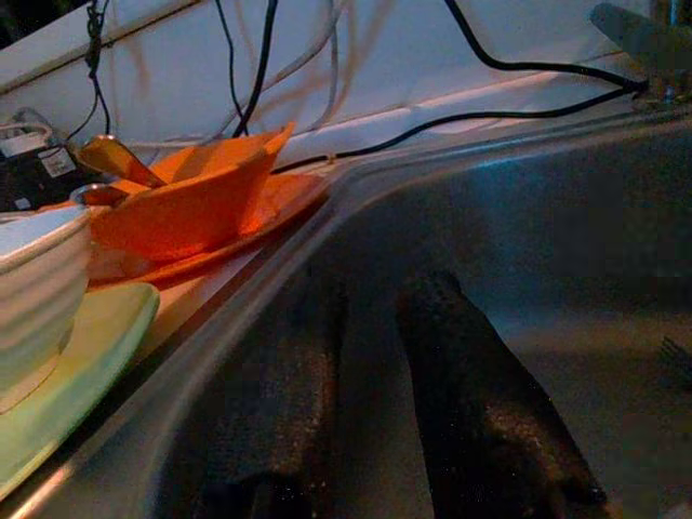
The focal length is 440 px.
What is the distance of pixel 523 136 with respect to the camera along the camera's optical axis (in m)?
0.355

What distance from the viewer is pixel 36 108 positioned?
650mm

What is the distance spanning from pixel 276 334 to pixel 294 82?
1.463ft

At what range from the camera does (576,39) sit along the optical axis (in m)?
0.366

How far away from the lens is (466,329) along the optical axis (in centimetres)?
7.5

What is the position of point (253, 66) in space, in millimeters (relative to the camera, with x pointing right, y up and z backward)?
(-99, 204, -467)

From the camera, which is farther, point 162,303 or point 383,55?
point 383,55

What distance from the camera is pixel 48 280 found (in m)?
0.179

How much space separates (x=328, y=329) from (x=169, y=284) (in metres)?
0.244

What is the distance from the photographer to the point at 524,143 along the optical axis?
0.349m

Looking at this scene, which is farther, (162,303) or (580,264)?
(580,264)

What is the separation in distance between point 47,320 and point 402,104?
0.375 metres

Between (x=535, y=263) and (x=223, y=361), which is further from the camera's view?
(x=535, y=263)

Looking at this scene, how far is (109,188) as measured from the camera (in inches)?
9.13

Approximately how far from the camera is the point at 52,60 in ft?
1.858

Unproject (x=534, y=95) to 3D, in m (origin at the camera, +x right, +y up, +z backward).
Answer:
(0.174, 0.144, -0.390)

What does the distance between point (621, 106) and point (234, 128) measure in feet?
1.279
